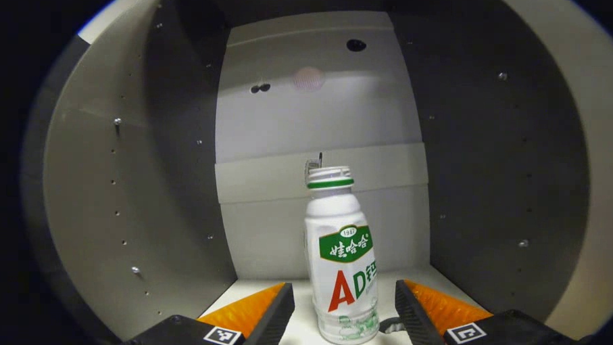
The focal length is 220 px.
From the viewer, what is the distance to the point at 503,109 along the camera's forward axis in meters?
0.117

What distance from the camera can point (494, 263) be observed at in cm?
13.3

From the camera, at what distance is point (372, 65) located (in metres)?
0.334

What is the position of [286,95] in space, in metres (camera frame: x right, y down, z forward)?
(-0.038, -0.150, 0.349)

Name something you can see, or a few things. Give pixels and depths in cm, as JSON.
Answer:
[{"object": "upright bottle", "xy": [342, 267], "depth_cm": 14.4}, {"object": "cabinet", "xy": [505, 159], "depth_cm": 12.5}]

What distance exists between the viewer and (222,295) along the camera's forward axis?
28.0cm

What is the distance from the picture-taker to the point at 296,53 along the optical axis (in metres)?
0.353

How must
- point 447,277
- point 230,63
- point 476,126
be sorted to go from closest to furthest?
point 476,126, point 447,277, point 230,63

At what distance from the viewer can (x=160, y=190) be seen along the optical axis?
21.4 centimetres

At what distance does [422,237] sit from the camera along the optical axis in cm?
30.7

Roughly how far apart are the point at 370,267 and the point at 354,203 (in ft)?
0.202

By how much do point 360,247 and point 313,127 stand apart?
24.2cm

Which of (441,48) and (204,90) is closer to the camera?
(441,48)

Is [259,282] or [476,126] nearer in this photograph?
[476,126]

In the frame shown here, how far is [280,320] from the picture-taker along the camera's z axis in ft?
0.337

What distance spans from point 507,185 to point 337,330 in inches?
8.38

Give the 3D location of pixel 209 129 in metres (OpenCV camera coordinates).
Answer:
(-0.168, -0.083, 0.340)

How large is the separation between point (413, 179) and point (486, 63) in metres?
0.232
